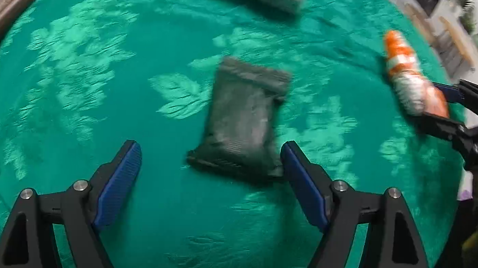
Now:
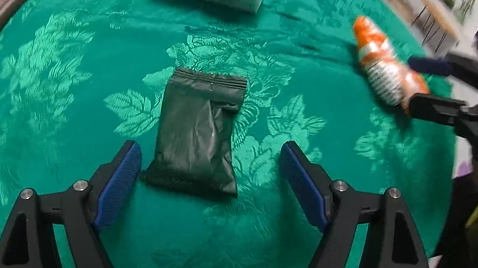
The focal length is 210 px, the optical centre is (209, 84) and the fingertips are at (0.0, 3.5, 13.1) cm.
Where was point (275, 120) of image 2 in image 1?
[315, 115]
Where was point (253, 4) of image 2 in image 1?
[296, 6]
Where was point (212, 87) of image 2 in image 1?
[259, 78]
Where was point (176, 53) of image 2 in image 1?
[223, 43]
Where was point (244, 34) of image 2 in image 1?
[287, 33]
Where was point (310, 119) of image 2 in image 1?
[345, 119]
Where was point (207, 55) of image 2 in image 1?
[252, 48]
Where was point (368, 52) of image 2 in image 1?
[396, 63]
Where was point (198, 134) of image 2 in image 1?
[249, 120]
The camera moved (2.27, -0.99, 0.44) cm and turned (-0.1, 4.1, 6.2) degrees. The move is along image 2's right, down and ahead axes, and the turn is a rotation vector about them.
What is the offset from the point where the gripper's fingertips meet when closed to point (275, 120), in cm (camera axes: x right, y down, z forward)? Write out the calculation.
Same point in image 1: (315, 115)
Lens distortion: too large to triangulate
Depth ≈ 13.7 cm
Right of the camera ≈ 4.5 cm
Down from the camera ≈ 2.4 cm
From the fingertips = (right, down, depth) − fingertips = (4.5, 2.4, 13.7) − (0.0, 3.5, 13.1) = (4.5, -1.1, 0.6) cm
Would closing now pinch that exact spot? maybe
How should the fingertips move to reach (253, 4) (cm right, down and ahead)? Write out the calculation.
Same point in image 1: (296, 6)
Lens distortion: too large to triangulate
Depth ≈ 18.1 cm
Right of the camera ≈ 4.0 cm
Down from the camera ≈ -7.4 cm
From the fingertips = (right, down, depth) − fingertips = (4.0, -7.4, 18.1) − (0.0, 3.5, 13.1) = (4.0, -10.9, 5.0) cm
Would closing now pinch that exact spot? no
